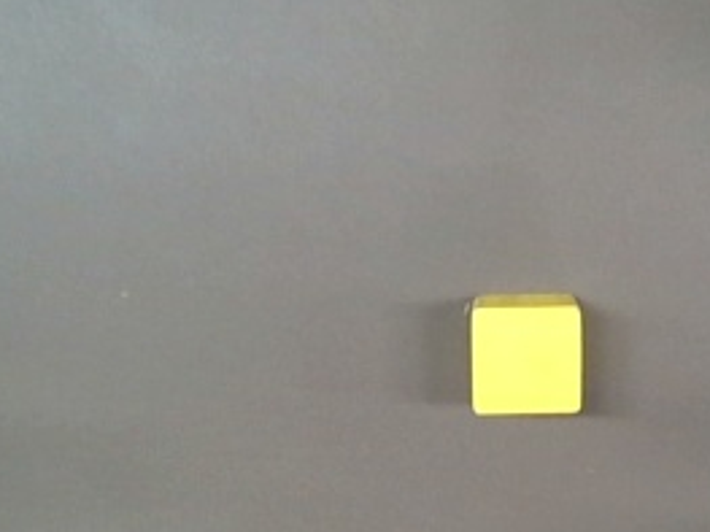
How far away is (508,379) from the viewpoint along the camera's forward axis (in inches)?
18.35

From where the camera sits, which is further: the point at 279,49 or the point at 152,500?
the point at 152,500

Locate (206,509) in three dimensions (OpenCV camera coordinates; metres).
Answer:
(-0.075, 0.126, 0.548)

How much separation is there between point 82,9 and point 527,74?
21.9cm

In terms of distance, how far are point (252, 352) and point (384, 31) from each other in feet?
0.564

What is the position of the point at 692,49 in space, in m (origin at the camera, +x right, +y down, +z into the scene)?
(0.161, -0.103, 0.487)

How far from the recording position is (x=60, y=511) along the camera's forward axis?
22.08 inches

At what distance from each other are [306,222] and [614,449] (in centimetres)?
19.1

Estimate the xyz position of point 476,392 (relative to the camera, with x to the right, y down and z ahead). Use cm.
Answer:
(5.5, 5.8, 46.9)

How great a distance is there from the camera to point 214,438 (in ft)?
1.784

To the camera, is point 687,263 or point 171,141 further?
point 171,141

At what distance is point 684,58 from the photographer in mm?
488

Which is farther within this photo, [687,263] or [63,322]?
[63,322]

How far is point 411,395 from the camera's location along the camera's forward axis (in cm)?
52.5

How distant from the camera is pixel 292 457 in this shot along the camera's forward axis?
53.8 cm

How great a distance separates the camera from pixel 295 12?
0.516 metres

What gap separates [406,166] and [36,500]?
260 millimetres

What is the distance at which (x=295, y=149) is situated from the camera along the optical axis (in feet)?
1.713

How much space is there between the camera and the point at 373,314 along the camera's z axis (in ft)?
1.720

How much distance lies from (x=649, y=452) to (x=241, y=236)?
230 mm

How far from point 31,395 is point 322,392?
15.0 cm
